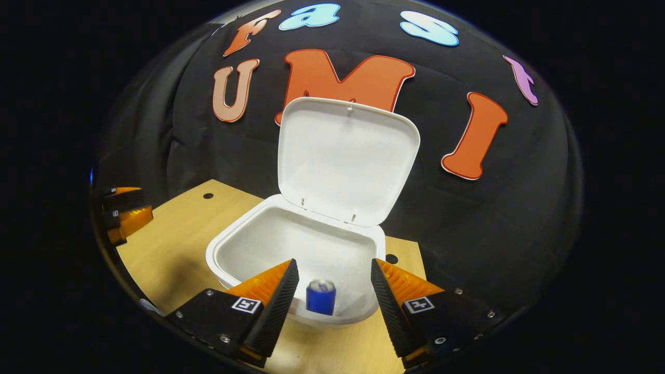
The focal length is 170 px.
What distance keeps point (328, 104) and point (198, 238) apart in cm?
60.4

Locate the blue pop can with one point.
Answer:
[321, 297]

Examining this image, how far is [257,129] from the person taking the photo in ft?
1.56

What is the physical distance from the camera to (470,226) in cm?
44.2

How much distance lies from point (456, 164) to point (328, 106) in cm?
39.9

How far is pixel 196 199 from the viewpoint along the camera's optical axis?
1.884ft

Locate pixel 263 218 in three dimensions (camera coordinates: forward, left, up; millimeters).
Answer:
(257, 118, -53)

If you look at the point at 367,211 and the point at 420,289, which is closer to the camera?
the point at 420,289

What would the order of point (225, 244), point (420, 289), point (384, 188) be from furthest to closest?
point (384, 188), point (225, 244), point (420, 289)

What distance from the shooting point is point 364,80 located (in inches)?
12.22

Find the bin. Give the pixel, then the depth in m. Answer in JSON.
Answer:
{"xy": [291, 249], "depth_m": 0.343}

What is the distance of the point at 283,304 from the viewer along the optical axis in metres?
0.08

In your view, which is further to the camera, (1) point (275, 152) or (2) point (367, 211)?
(1) point (275, 152)

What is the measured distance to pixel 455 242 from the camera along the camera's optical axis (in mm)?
501

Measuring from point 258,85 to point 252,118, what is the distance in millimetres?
134

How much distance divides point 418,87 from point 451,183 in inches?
12.71

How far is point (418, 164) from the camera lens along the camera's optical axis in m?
0.41

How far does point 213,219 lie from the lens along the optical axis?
1.678 feet

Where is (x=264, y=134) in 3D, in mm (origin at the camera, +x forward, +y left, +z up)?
(482, 227, 213)

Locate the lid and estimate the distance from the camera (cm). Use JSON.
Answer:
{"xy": [346, 158], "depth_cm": 22.6}
